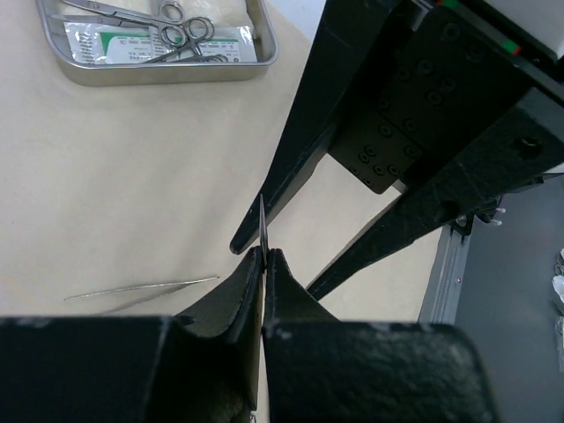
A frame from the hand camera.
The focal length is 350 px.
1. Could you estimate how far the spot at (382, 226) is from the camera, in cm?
13.9 cm.
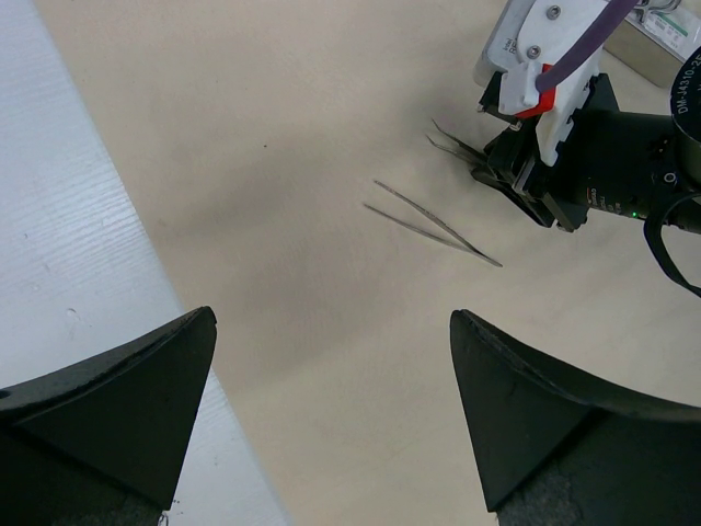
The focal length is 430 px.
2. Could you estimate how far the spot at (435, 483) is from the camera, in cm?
39.1 cm.
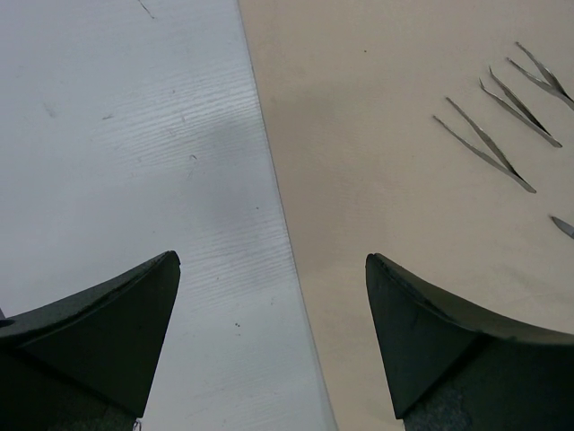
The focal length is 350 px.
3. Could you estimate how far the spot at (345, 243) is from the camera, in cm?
33.5 cm.
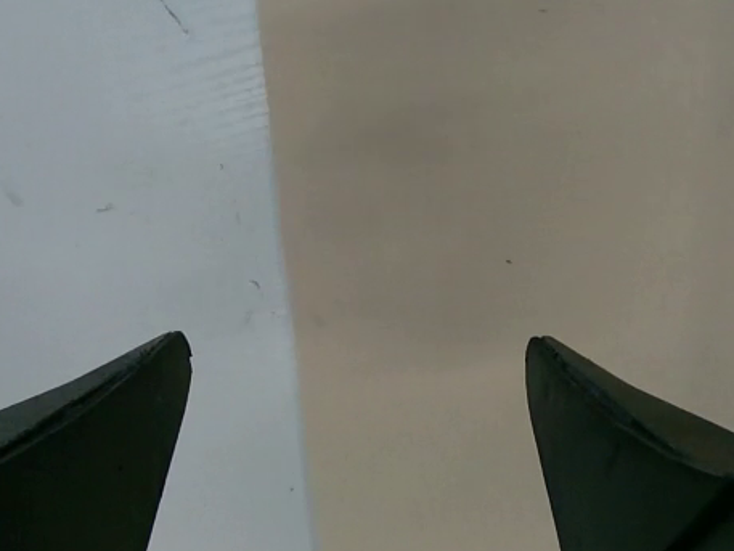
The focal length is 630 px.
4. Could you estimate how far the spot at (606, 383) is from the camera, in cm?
10.8 cm.
